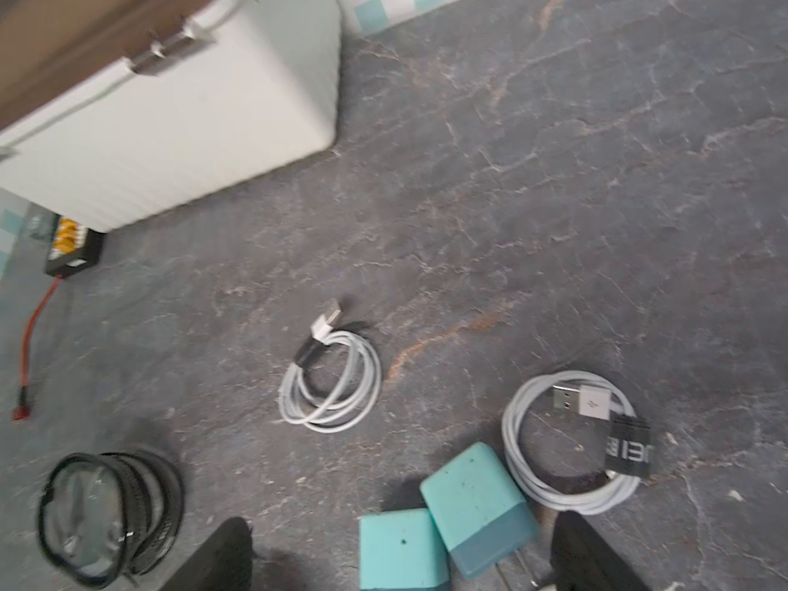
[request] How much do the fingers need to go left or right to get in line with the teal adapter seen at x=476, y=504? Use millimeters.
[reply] right: 37 mm
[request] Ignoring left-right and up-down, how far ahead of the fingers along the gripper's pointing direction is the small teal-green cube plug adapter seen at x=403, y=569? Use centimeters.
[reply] 6.5 cm
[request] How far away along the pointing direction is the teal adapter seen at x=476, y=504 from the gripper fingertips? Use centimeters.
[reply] 7.5 cm
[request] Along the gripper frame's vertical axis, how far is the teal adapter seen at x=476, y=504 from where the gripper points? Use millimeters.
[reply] down: 74 mm
